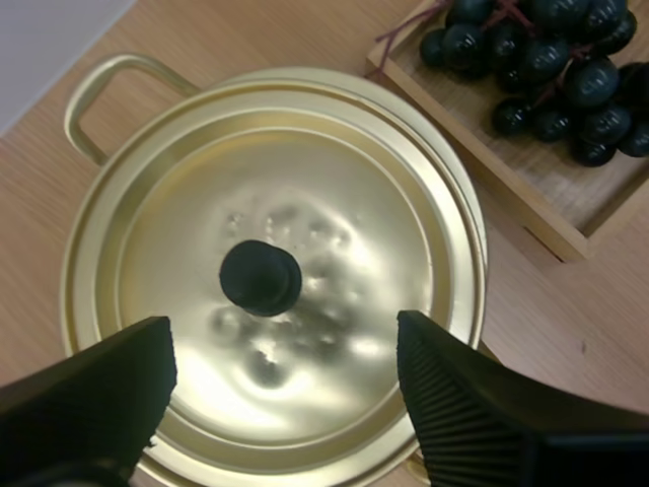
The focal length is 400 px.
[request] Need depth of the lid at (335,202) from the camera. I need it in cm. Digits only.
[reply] 16.6
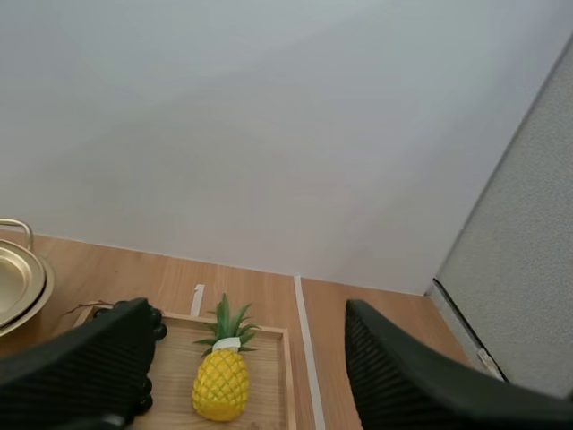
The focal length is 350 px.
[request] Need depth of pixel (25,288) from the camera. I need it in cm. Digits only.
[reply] 37.3
